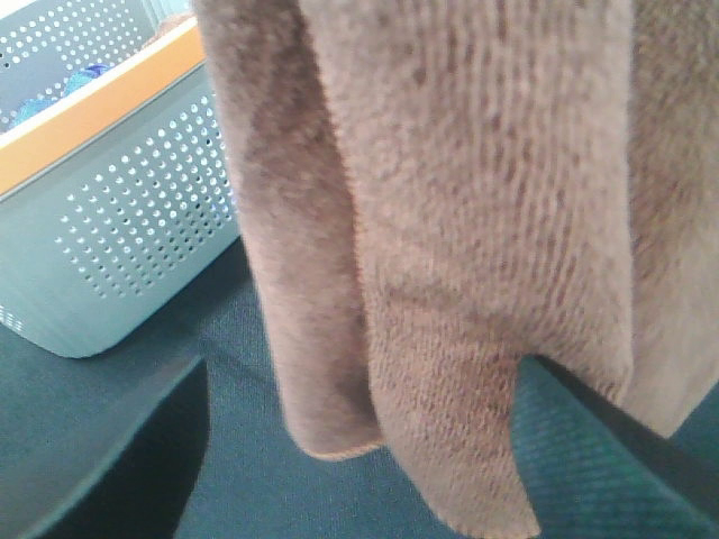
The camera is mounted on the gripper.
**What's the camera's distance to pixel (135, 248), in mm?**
385 millimeters

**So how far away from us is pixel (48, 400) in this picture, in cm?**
37.8 centimeters

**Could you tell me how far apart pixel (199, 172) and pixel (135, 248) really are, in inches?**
2.7 inches

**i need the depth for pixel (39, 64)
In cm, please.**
52.2 centimeters

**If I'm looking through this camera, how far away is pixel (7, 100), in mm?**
511 millimeters

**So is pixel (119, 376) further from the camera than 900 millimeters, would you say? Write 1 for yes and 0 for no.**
0

